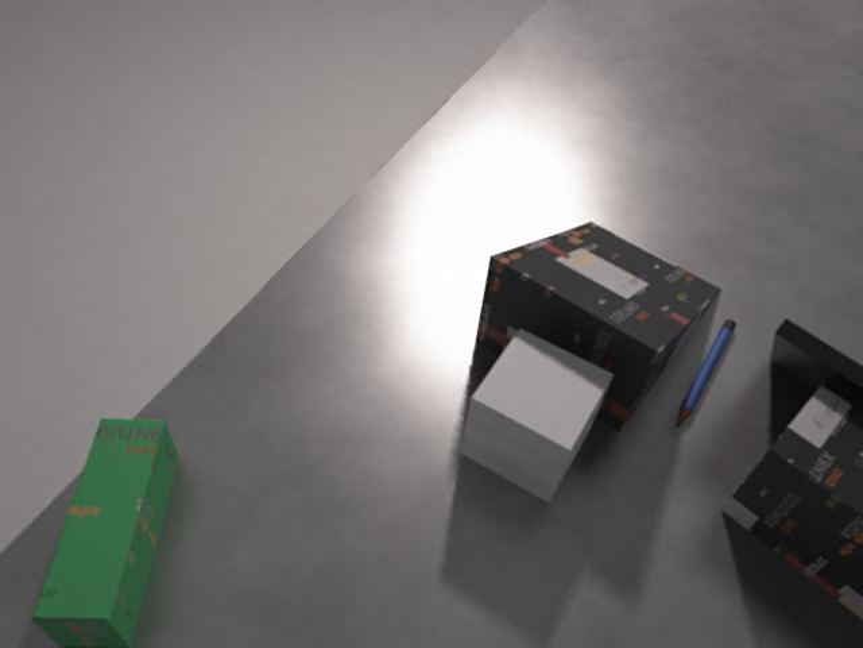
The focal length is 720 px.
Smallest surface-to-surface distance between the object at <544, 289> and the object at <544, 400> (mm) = 10
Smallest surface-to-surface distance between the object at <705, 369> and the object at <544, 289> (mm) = 13
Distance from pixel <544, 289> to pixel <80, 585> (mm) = 249
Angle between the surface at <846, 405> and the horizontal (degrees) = 0
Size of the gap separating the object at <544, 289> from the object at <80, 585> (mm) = 179
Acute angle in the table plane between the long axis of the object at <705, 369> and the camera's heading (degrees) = 29
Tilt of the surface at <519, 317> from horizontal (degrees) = 90
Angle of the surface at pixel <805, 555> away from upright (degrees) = 0
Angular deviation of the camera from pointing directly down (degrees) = 40
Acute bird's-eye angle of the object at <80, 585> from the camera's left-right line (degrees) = 90
